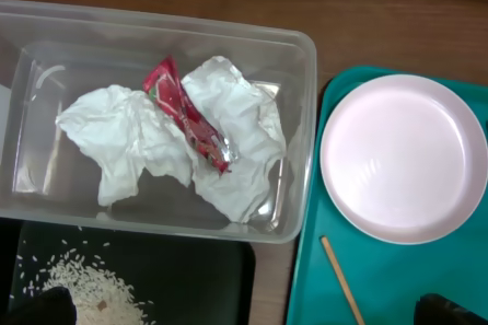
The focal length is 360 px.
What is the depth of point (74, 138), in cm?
38.1
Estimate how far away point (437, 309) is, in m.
0.086
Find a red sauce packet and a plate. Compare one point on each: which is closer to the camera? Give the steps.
Red sauce packet: pixel (190, 114), depth ≈ 36.7 cm
Plate: pixel (404, 158), depth ≈ 40.7 cm
Compare the depths: 36.7 < 40.7
Answer: red sauce packet
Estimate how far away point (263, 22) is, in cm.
42.0
